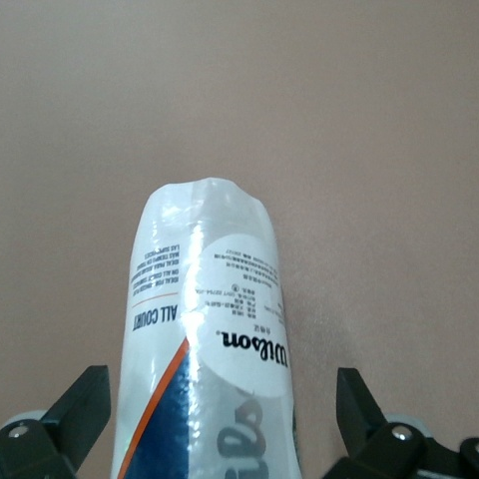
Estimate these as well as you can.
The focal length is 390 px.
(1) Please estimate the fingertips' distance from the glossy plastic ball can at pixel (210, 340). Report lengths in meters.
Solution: That's about 0.040 meters.
